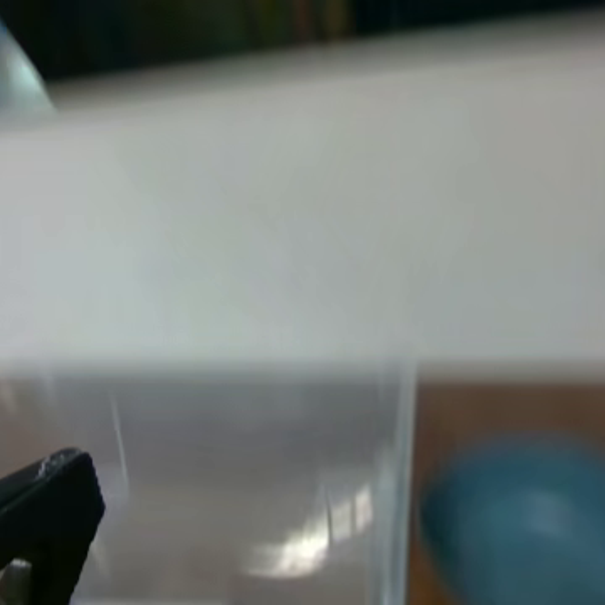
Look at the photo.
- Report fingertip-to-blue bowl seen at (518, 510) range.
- around 41.6 cm
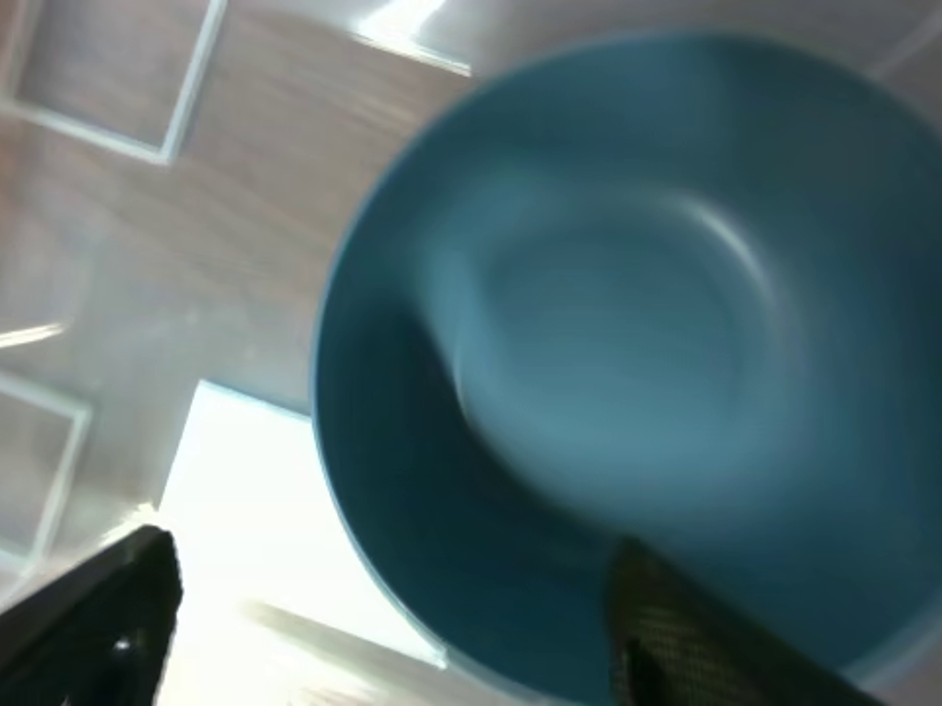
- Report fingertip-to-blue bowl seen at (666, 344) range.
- around 17.0 cm
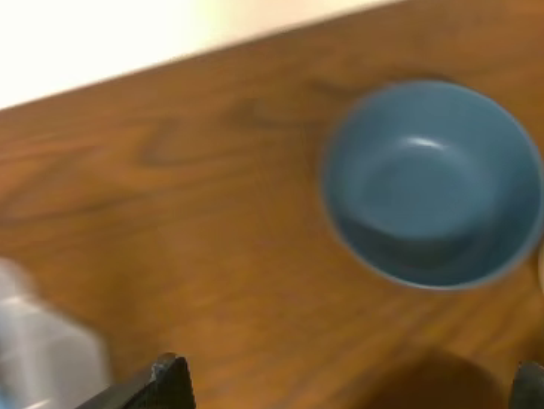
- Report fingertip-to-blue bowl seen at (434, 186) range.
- around 34.7 cm
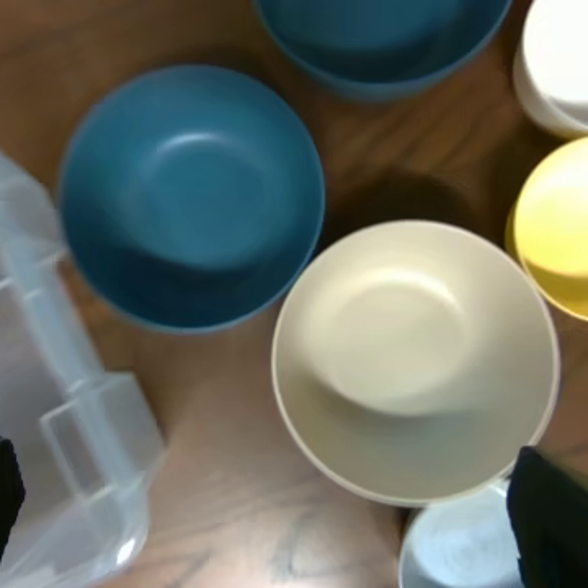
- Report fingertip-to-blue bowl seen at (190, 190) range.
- around 32.4 cm
